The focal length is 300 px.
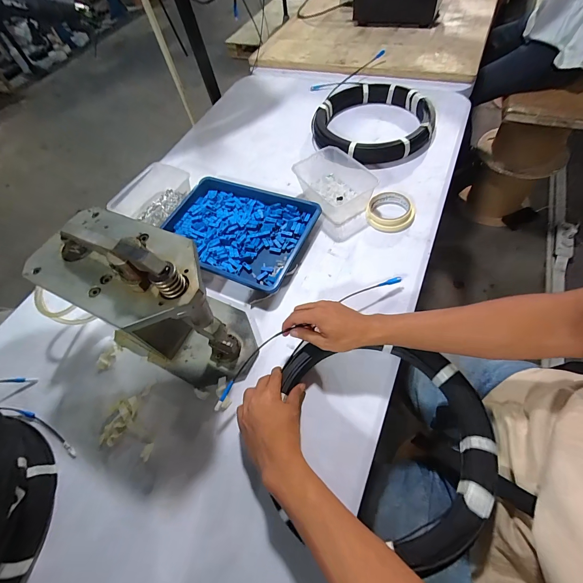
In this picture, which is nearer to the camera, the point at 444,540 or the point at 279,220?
the point at 444,540

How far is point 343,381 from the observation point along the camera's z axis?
0.486 m

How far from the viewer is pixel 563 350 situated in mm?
345

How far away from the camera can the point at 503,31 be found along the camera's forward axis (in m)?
1.159

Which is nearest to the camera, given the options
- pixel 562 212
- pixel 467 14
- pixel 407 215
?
pixel 407 215

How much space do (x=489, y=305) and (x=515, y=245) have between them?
4.236 ft

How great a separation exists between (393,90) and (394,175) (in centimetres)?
31.2

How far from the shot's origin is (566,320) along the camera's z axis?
33.3 centimetres

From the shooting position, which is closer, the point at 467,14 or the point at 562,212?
the point at 467,14

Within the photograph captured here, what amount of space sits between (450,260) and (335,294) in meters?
1.032

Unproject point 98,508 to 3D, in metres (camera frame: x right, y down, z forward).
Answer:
(-0.277, 0.312, 0.434)

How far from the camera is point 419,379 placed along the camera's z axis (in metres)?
0.557

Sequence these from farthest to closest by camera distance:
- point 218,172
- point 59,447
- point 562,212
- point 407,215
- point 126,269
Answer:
1. point 562,212
2. point 218,172
3. point 407,215
4. point 59,447
5. point 126,269

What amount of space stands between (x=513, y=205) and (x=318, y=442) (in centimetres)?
153.8

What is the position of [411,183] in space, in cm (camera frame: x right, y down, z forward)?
(27.2, -24.4, 68.3)

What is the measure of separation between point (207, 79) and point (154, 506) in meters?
1.145

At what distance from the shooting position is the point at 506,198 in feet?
4.576

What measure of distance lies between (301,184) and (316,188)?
4.0cm

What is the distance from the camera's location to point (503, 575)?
1.159 ft

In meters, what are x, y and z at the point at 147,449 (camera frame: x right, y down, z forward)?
(-0.222, 0.243, 0.466)

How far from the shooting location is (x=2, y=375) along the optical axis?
1.812 ft

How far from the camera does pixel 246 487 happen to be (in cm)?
43.4

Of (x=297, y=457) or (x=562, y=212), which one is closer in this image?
(x=297, y=457)
